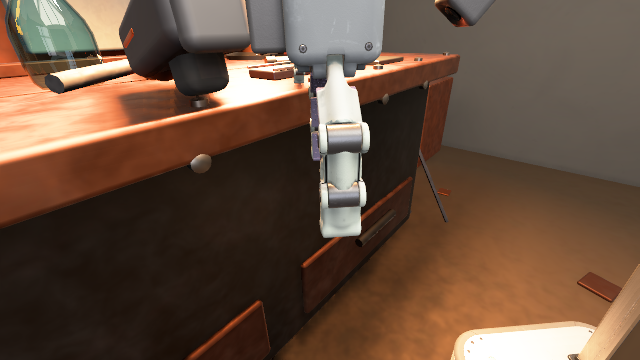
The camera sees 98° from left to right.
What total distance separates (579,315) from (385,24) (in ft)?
8.462

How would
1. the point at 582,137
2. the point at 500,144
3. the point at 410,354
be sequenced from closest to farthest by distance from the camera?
1. the point at 410,354
2. the point at 582,137
3. the point at 500,144

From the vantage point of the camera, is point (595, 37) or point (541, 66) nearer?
point (595, 37)

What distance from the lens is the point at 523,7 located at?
6.570ft

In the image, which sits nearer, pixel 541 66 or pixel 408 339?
pixel 408 339

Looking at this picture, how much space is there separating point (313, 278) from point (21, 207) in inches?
29.82

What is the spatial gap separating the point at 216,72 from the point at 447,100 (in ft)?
7.605

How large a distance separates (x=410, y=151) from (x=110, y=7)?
1482 millimetres

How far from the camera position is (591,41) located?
1848 mm

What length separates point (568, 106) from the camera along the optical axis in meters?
2.039

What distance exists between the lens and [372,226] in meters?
1.117

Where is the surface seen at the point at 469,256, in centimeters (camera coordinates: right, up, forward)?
(74.1, -37.9, 139.9)

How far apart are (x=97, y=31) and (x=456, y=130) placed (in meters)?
2.628

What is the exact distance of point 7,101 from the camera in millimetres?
538

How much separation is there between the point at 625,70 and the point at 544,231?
123.5 cm

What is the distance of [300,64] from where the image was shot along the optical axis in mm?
151

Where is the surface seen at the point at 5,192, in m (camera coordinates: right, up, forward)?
(-0.332, -0.013, 0.298)

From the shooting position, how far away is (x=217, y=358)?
695 mm

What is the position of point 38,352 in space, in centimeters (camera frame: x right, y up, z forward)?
(-42.1, -25.8, 42.2)

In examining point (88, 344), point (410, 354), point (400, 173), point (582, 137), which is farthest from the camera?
point (582, 137)

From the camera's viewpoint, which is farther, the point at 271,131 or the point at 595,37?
the point at 595,37

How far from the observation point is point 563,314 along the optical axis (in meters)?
1.106

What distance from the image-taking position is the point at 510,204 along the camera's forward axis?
1.799 metres
